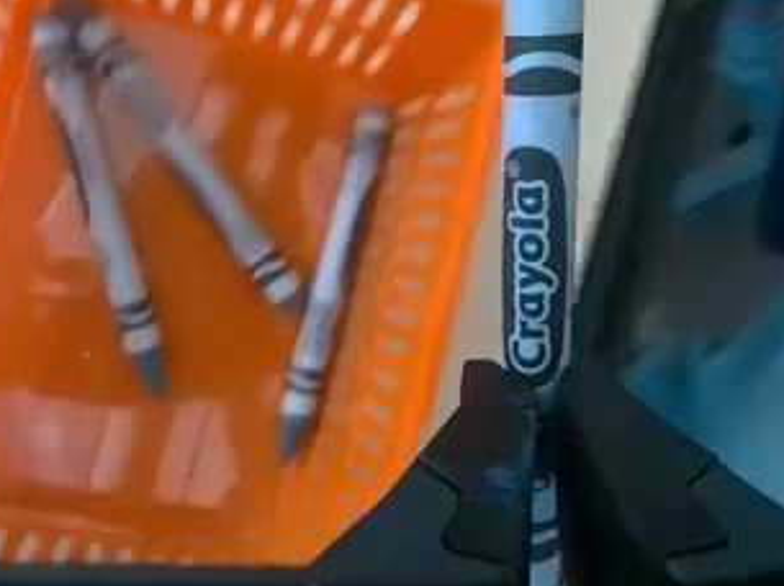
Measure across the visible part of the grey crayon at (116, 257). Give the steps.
Physical size ≈ 9.0 cm
Edge pixels: (43, 16), (158, 395)
Size in the image = √((158 − 43)² + (395 − 16)²) = 396 px
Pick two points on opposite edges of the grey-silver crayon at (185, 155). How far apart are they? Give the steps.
Physical size ≈ 8.0 cm
Edge pixels: (83, 22), (297, 301)
Size in the image = √((297 − 83)² + (301 − 22)²) = 352 px
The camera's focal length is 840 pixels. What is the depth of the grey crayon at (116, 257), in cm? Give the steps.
Depth = focal length × physical size / size in the image = 840 × 9.0 / 396 = 19.1 cm
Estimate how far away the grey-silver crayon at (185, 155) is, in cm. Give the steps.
Depth = focal length × physical size / size in the image = 840 × 8.0 / 352 = 19.1 cm
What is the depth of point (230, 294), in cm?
20.7
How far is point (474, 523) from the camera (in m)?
0.064
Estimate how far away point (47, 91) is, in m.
0.184
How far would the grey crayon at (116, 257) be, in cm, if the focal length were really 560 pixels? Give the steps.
Depth = focal length × physical size / size in the image = 560 × 9.0 / 396 = 12.7 cm
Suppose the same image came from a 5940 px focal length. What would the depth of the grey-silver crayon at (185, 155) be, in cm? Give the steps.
Depth = focal length × physical size / size in the image = 5940 × 8.0 / 352 = 135.0 cm
